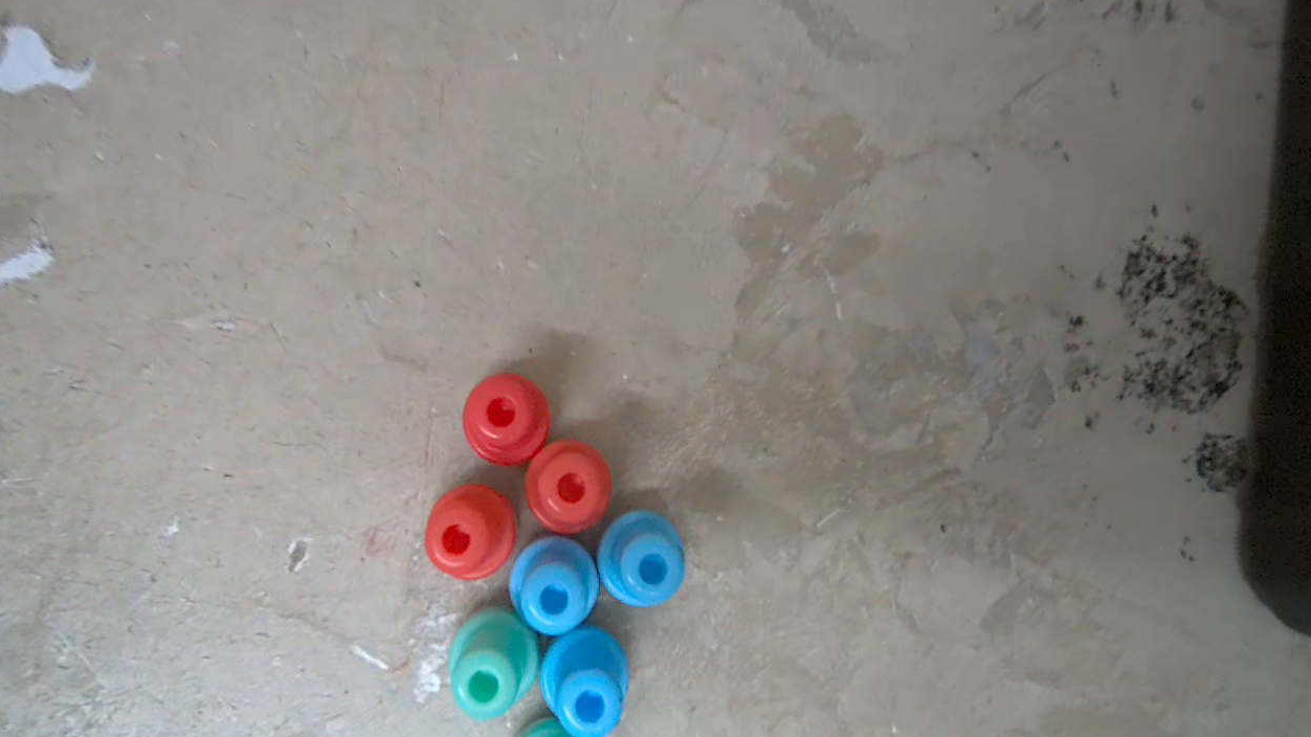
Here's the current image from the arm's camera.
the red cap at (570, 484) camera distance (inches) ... 7.6
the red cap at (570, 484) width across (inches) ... 0.9
